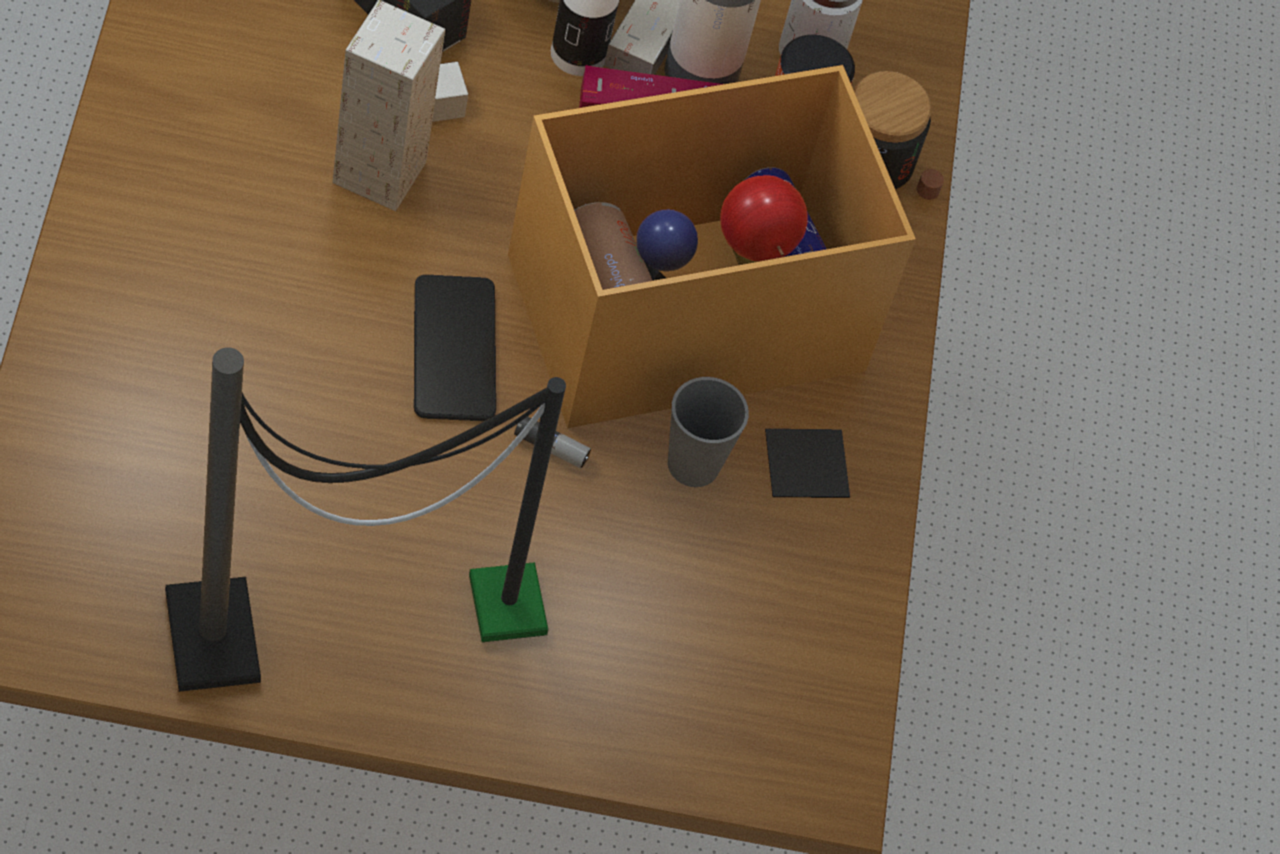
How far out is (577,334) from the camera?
280.8cm

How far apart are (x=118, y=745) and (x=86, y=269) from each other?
72.0 cm

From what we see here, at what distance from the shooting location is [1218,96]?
415.4cm

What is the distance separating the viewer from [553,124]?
2824 mm

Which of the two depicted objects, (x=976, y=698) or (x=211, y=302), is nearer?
(x=211, y=302)

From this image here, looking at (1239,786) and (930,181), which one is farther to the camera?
(1239,786)

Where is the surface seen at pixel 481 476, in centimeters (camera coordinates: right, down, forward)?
(-13.1, 4.1, 258.4)

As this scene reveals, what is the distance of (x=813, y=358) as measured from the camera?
2933mm

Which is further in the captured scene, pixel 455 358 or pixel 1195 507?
pixel 1195 507

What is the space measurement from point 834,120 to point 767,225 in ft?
0.561

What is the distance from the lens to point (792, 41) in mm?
3045

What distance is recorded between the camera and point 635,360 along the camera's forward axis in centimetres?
283.4

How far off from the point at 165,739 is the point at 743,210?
1.037 m

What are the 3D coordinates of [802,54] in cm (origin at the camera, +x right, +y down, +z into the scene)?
(15.8, -36.2, 303.7)

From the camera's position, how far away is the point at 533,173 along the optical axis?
2.851 m

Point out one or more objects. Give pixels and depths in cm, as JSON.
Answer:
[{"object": "battery", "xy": [561, 445], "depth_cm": 287.0}, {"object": "phone", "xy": [454, 348], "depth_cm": 292.3}]

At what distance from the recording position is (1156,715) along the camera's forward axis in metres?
3.644

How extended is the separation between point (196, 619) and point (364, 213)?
0.477 m
